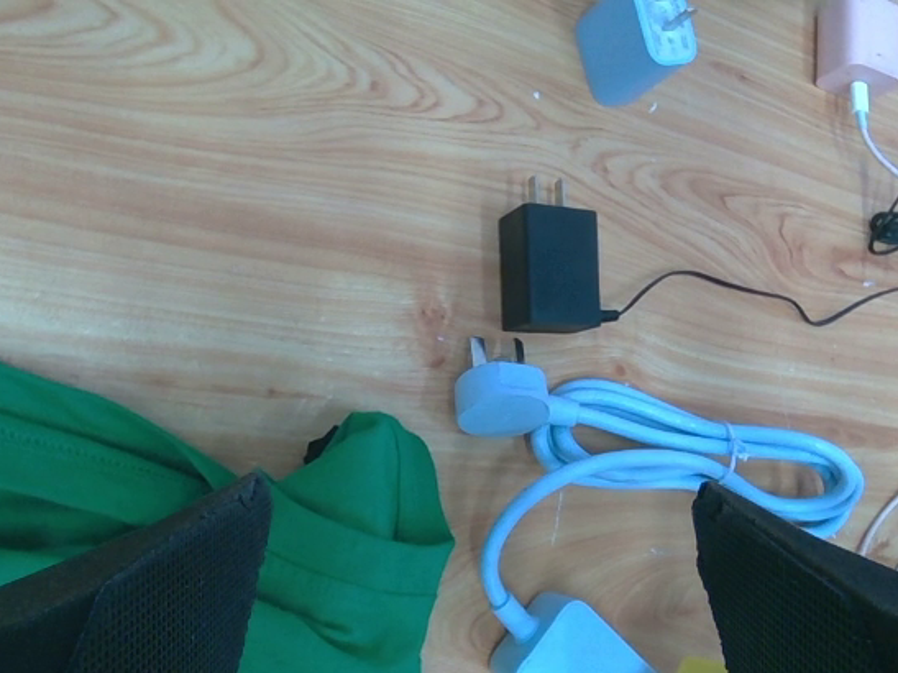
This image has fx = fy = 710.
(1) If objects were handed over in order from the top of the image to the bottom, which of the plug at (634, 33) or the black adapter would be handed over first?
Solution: the plug
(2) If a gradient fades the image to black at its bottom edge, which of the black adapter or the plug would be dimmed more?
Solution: the black adapter
